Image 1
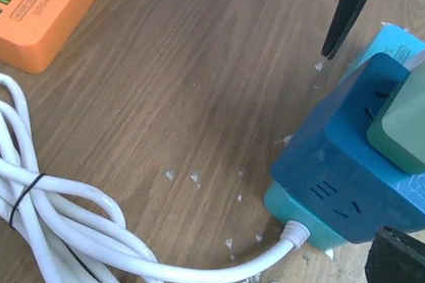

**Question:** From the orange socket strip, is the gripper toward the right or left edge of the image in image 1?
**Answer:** right

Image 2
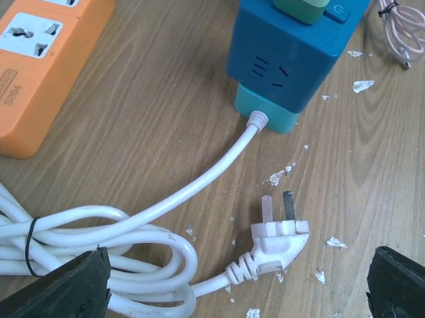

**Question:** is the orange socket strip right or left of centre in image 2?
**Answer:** left

